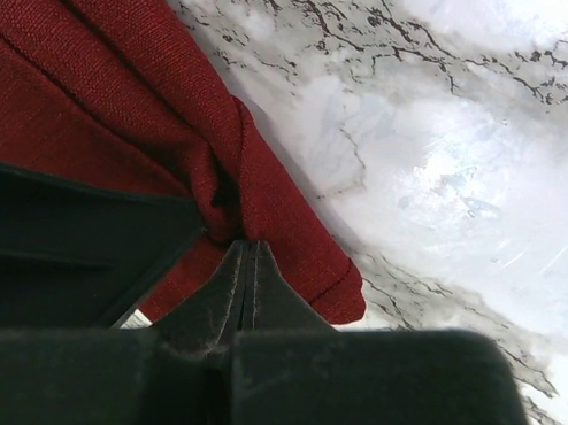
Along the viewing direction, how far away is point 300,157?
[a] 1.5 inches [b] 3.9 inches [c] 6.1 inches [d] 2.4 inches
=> [c]
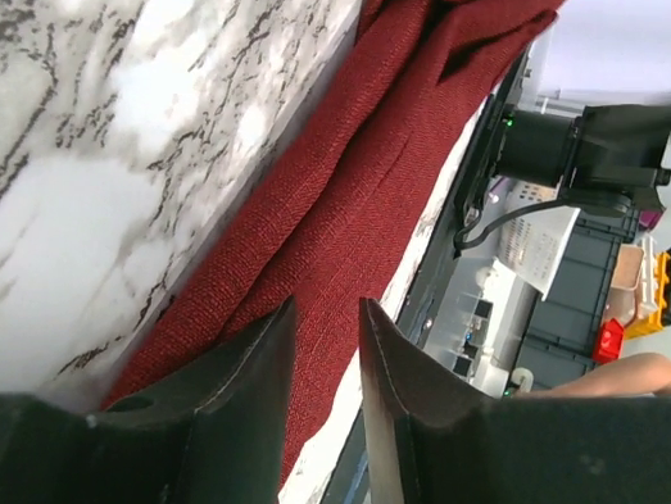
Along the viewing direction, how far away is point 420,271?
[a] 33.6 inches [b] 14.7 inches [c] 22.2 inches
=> [b]
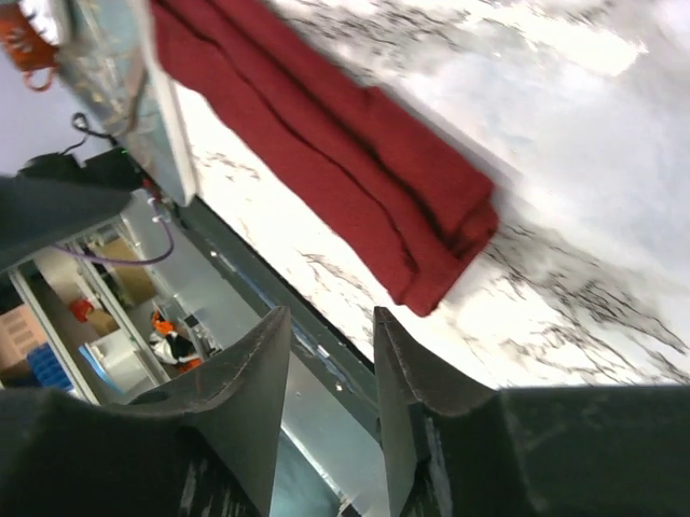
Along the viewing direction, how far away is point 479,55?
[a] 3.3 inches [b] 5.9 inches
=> [b]
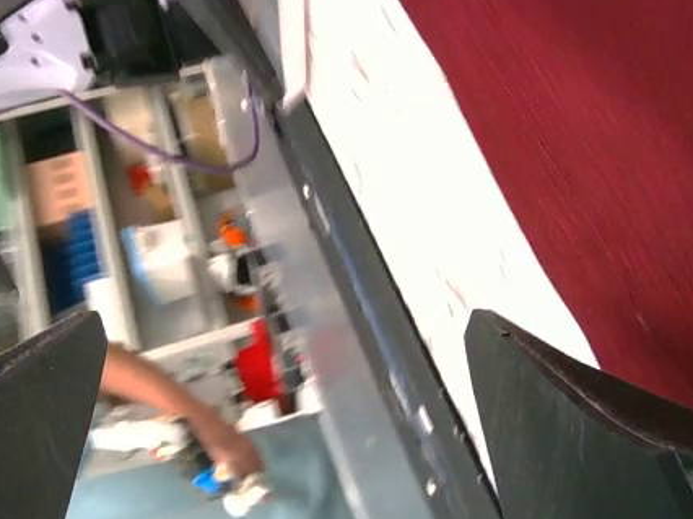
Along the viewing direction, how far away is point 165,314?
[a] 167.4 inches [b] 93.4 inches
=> [b]
